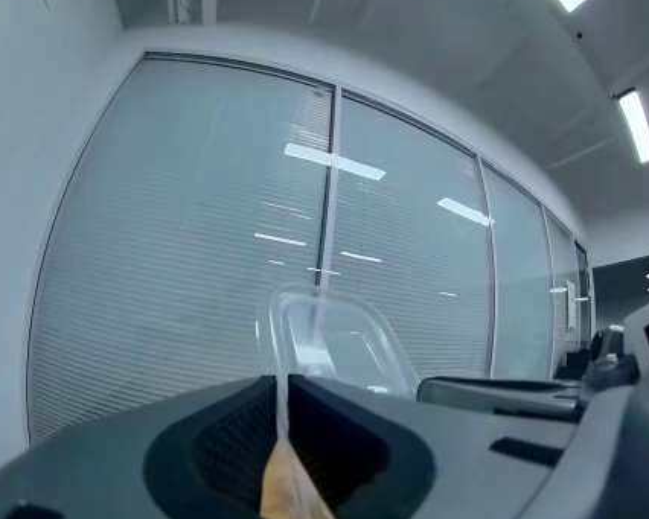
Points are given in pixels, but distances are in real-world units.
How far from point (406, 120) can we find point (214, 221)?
1.217 meters

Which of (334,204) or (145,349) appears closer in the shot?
(145,349)

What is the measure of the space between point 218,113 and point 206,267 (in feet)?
2.211

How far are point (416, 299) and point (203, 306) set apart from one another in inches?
34.76

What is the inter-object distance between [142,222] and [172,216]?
0.114 meters

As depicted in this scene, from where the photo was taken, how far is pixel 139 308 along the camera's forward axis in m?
0.593

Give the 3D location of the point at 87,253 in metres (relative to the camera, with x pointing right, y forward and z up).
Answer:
(-0.809, 0.541, 0.031)

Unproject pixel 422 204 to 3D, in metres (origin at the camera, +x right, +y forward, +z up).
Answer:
(0.499, 1.142, 0.275)

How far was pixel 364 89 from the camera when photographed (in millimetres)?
1152

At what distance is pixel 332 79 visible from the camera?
1.068 meters

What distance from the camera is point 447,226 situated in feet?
3.894

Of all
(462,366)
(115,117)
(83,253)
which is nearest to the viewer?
(83,253)

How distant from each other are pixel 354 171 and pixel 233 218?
0.578 metres

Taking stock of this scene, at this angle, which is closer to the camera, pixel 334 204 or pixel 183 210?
pixel 183 210

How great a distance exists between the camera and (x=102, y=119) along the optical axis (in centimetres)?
61.5

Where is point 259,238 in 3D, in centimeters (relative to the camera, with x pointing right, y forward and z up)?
(-23.1, 80.2, 7.9)

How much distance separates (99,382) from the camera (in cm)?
48.1

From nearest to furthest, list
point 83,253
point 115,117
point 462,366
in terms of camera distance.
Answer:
point 83,253, point 115,117, point 462,366

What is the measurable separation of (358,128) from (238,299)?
990mm

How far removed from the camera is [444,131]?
133.4cm

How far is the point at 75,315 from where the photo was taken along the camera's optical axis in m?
0.487

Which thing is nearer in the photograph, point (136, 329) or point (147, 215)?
point (136, 329)

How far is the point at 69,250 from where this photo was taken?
1.674ft
